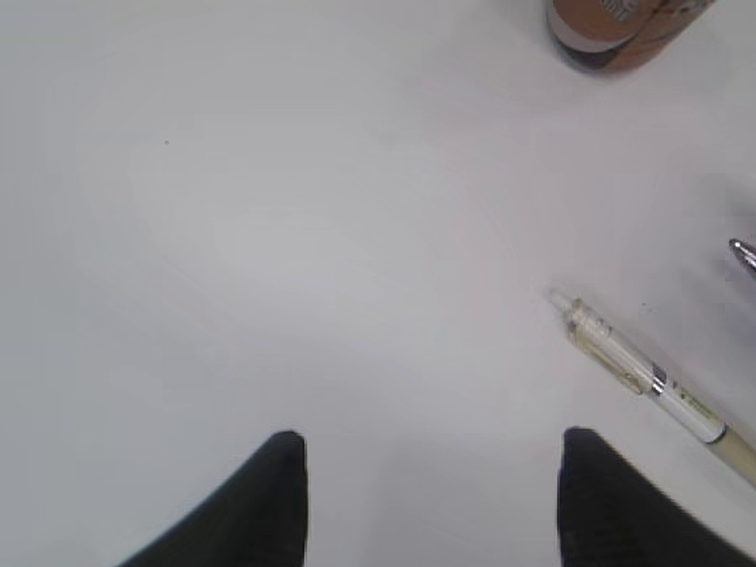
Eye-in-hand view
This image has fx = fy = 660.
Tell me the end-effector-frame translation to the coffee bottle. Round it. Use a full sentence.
I can touch the coffee bottle with my fingertips by moving 7cm right, 8cm up and 18cm forward.
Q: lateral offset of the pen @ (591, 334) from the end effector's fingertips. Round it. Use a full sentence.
Lining my fingers up with the pen @ (591, 334) takes a sideways move of 7cm right.
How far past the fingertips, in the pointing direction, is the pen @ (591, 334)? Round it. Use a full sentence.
The approach-axis offset between the TCP and the pen @ (591, 334) is 16cm.
